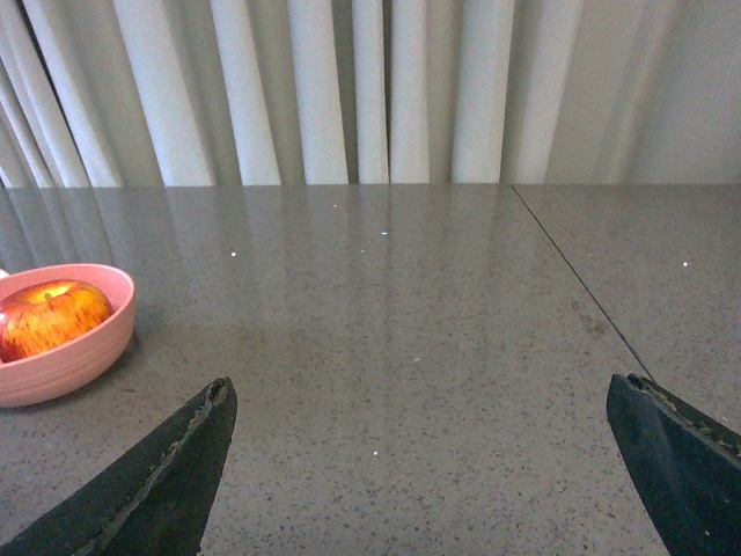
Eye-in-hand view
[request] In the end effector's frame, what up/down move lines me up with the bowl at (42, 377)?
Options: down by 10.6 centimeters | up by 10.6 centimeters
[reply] down by 10.6 centimeters
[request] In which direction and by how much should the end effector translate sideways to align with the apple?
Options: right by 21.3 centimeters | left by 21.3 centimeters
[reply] left by 21.3 centimeters
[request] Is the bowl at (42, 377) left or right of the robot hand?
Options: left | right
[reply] left
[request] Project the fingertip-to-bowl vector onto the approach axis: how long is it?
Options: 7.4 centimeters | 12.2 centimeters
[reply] 12.2 centimeters
